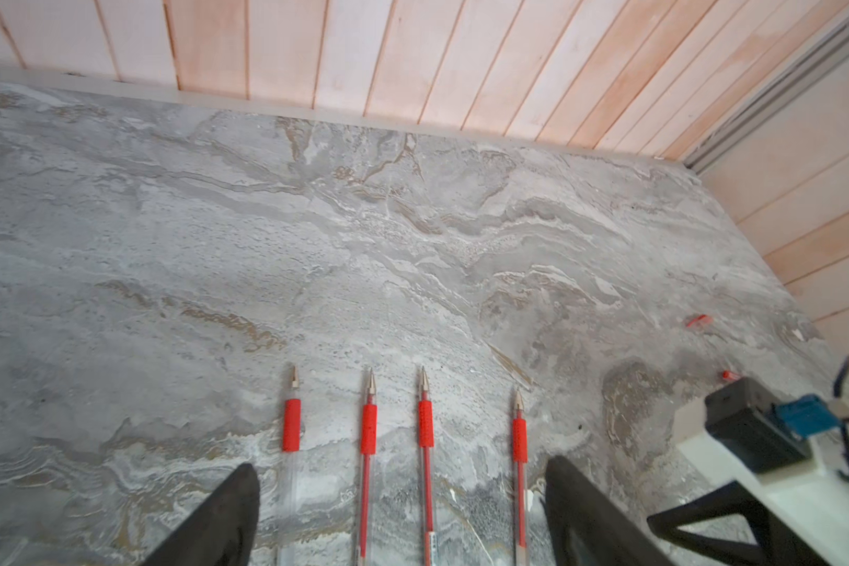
### Relative to the TCP, is the red rubber grip at 291,418 off to the right? True or false?
False.

### How much more must the gripper move forward for its fingers to be level with the red rubber grip at 291,418? Use centimetres. Number only.
9.7

### How much does the wrist need to advance for the fingertips to be even with the red pen at 424,396? Use centimetres. Number only.
13.3

### is the gripper right of the red pen at 424,396
True or false?
False.

